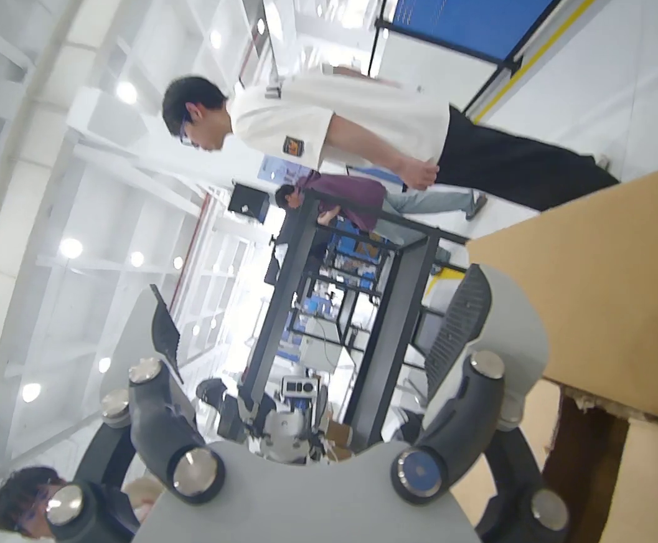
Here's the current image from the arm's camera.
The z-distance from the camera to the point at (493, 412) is 2.6 inches.
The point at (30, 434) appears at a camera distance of 141.3 inches.
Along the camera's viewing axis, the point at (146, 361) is 3.1 inches out.
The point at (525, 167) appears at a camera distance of 34.5 inches.
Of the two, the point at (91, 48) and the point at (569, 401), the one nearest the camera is the point at (569, 401).
